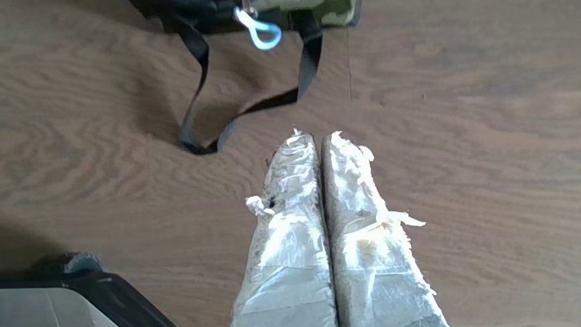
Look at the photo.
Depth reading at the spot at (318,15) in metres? 0.531 metres
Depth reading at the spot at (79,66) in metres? 0.649 metres
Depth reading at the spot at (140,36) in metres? 0.646 metres
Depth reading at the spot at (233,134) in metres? 0.626 metres
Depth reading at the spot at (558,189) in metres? 0.591 metres
